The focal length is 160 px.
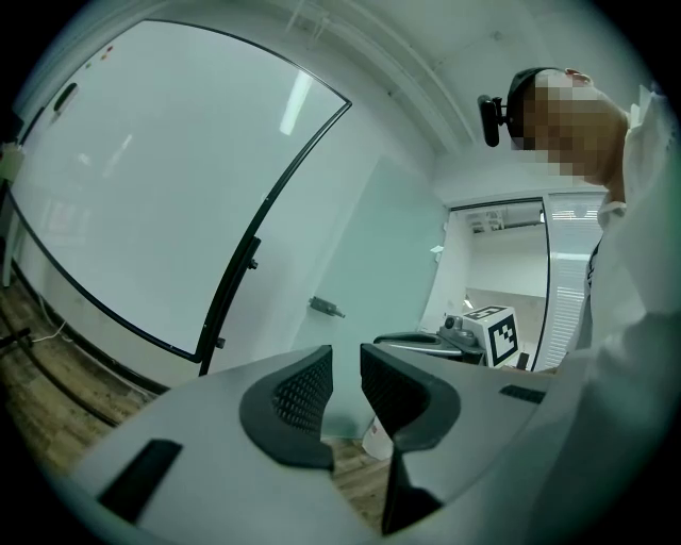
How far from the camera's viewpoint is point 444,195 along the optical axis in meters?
1.373

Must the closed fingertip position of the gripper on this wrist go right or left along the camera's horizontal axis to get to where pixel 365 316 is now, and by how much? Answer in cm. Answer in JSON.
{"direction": "right", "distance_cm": 15.1}

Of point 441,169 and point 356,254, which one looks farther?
point 441,169

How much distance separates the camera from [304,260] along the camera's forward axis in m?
0.961

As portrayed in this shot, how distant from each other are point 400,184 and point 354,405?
6.024 feet

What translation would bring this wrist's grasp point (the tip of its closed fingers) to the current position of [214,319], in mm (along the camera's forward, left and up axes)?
(176, 285, -57)

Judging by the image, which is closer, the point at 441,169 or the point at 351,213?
the point at 351,213

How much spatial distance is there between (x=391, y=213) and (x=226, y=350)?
142.6 cm

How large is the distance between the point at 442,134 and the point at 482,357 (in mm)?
2303

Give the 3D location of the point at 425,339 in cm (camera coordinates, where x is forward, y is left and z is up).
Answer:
(20.6, -11.9, -10.1)

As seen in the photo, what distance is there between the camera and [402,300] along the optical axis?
114.6 centimetres

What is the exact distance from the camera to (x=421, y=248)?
3.912 ft

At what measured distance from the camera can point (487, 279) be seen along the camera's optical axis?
2.026 m

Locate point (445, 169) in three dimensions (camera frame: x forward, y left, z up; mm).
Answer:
(1467, -1159, 1121)

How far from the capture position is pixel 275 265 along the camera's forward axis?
0.883 meters

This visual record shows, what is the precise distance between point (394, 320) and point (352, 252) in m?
0.593

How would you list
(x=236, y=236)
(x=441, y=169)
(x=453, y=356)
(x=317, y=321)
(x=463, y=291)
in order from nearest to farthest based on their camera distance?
(x=453, y=356) → (x=236, y=236) → (x=317, y=321) → (x=441, y=169) → (x=463, y=291)

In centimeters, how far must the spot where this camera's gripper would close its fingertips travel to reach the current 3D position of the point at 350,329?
101.5

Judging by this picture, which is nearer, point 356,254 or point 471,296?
point 356,254

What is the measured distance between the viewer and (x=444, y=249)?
126.2 cm

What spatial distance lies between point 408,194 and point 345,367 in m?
1.433

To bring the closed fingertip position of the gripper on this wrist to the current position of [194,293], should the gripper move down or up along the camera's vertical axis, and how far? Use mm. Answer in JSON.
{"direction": "down", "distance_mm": 76}

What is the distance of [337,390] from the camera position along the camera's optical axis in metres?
1.027

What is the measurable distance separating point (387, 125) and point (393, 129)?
0.073 metres

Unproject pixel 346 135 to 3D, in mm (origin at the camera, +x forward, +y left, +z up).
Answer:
(1020, -29, 1015)

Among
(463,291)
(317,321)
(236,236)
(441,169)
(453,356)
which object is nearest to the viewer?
(453,356)

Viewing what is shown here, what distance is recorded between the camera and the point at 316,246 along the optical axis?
0.986m
